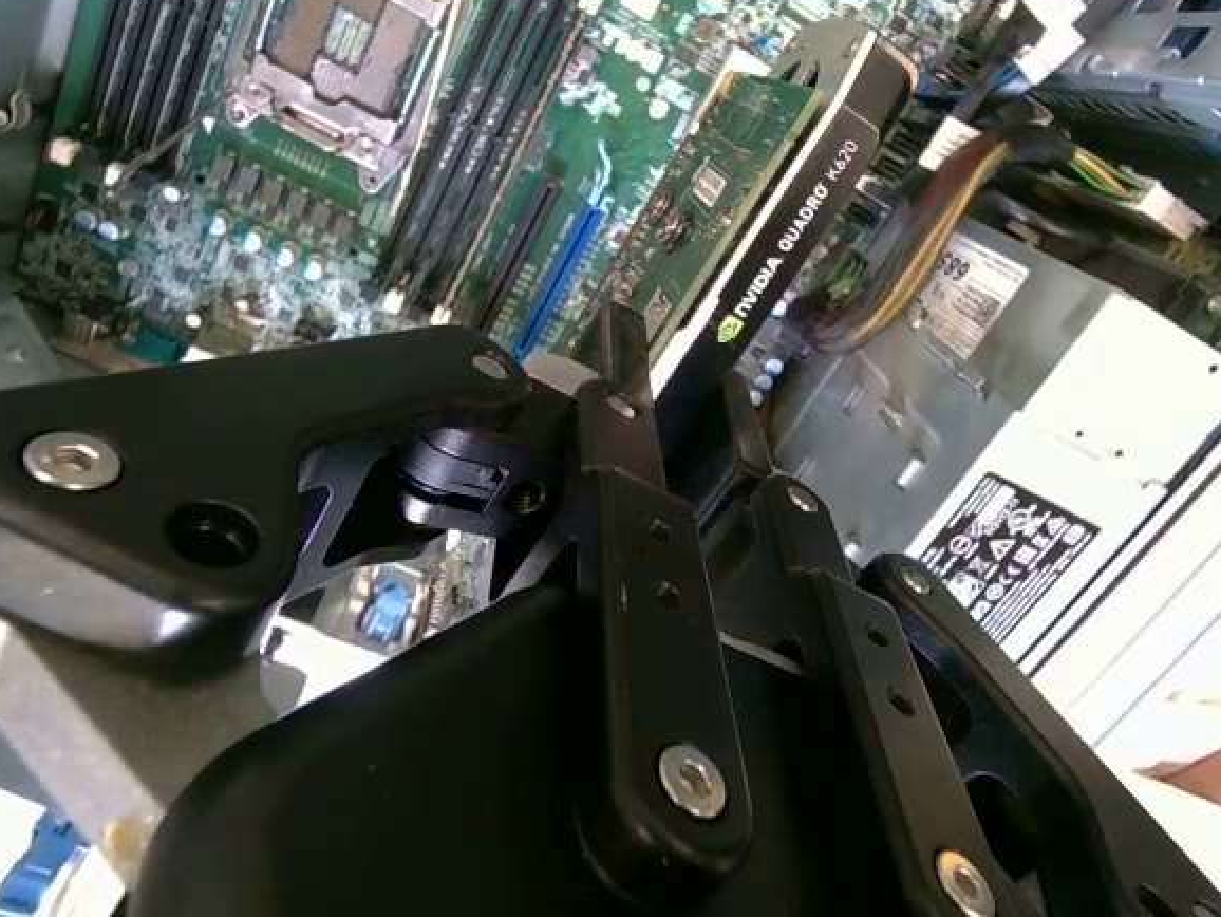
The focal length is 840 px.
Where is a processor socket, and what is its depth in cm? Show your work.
Location: (358, 24)
Edges: (252, 12), (441, 79)
Apparent size = √((441 - 252)² + (79 - 12)²) = 201 px
Real size ≈ 7.4 cm
Distance from the camera = focal length · real size / apparent size = 840 · 7.4 / 201 = 30.9 cm
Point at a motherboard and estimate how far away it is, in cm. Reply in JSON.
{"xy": [362, 119], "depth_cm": 33.6}
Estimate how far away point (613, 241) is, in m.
0.367
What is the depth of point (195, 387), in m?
0.079
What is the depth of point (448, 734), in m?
0.066
